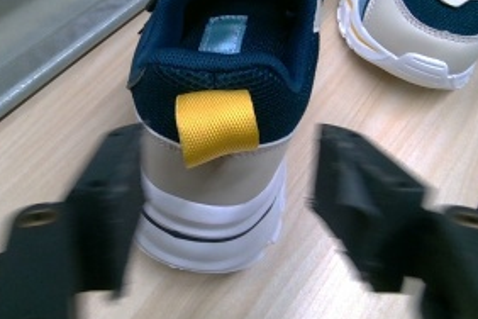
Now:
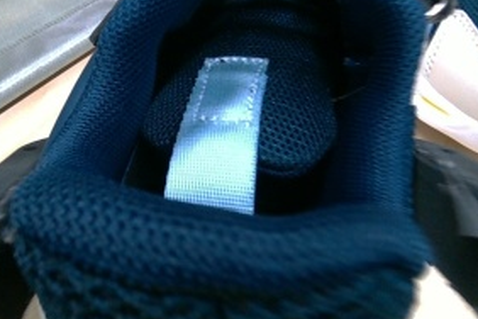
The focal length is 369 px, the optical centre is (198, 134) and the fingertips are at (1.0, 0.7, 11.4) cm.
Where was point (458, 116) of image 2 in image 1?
[383, 52]
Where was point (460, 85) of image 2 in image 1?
[384, 31]
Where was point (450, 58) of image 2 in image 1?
[380, 12]
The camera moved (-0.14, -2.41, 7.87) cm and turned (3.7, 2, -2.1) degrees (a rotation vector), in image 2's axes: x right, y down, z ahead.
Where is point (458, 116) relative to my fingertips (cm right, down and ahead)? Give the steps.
Same point in image 1: (383, 52)
Lens distortion: small
Without the rotation = (383, 52) rotated by (-3.7, -2, 2.1) degrees = (368, 84)
Shift in x = 368 − 458 = -90 px
Pixels from centre = 368 − 198 = 170 px
Depth = (focal length × move right − pixels from centre × move ahead) / shift = (369 × (-0.14) − 170 × 7.87) / (-90) = (-51.66 − 1337.9) / (-90) = -1389.56 / (-90) = 15.4 cm
Right of the camera ≈ 11.0 cm
Down from the camera ≈ -0.8 cm
Offset = (right, down, depth) − fingertips = (11.0, -0.8, 15.4) − (1.0, 0.7, 11.4) = (10.0, -1.5, 4.0) cm
Between the fingers? no
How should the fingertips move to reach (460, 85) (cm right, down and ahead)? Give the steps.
Same point in image 1: (384, 31)
Lens distortion: small
Without the rotation = (384, 31) rotated by (-3.7, -2, 2.1) degrees = (369, 64)
Shift in x = 369 − 460 = -91 px
Pixels from centre = 369 − 198 = 171 px
Depth = (focal length × move right − pixels from centre × move ahead) / shift = (369 × (-0.14) − 171 × 7.87) / (-91) = (-51.66 − 1345.77) / (-91) = -1397.43 / (-91) = 15.4 cm
Right of the camera = (x − centre x) × depth / focal length = (460 − 198) × 15.4 / 369 = 10.9 cm
Down from the camera = (y − centre y) × depth / focal length = (85 − 134) × 15.4 / 369 = -2.0 cm
Offset = (right, down, depth) − fingertips = (10.9, -2.0, 15.4) − (1.0, 0.7, 11.4) = (9.9, -2.7, 4.0) cm
Between the fingers? no
